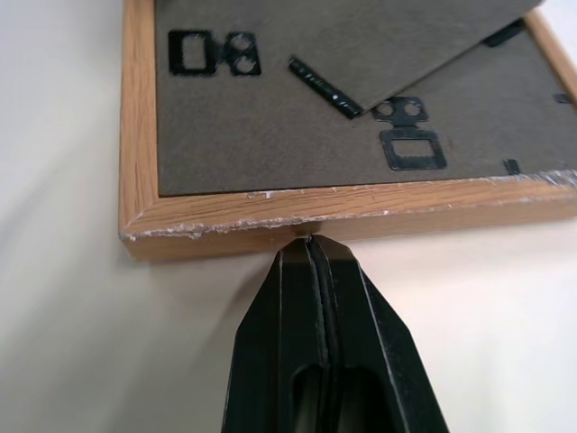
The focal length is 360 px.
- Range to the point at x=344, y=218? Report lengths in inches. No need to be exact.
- 4 inches
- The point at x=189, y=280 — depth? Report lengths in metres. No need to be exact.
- 0.10 metres
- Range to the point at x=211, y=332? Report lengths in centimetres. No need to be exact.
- 10 centimetres
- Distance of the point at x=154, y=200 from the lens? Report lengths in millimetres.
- 84 millimetres
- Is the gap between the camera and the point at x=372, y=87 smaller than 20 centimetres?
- yes
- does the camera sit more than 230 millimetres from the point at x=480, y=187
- no
